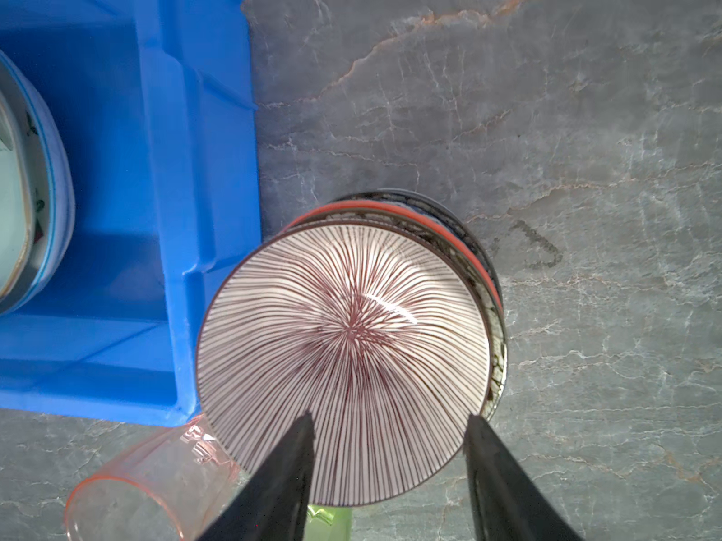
<question>Tell me how far into the scene the spot at (62, 349) sits, measured from the camera.
(a) 5 inches (b) 9 inches</question>
<answer>b</answer>
<question>From this vantage point, how far off is the spot at (94, 249)?
(a) 11 inches (b) 5 inches</question>
<answer>a</answer>
<question>Give me the direct distance from the spot at (215, 61) to the spot at (62, 349).
(a) 6 inches (b) 8 inches</question>
<answer>b</answer>
<question>Would you say the spot at (215, 61) sits under 4.5 inches away from the camera?
(a) Yes (b) No</question>
<answer>b</answer>
<question>I'd like the distance from the camera to the spot at (641, 286).
(a) 8 inches (b) 4 inches</question>
<answer>a</answer>
<question>Tell me the distance from the camera to the spot at (168, 155).
(a) 8 inches (b) 12 inches (c) 6 inches</question>
<answer>c</answer>
<question>What's the depth of the spot at (619, 291) in this frame?
(a) 8 inches (b) 34 inches (c) 16 inches</question>
<answer>a</answer>
<question>From where this photo was taken, how far away is the spot at (264, 219)?
(a) 36 inches (b) 10 inches (c) 19 inches (d) 5 inches</question>
<answer>b</answer>
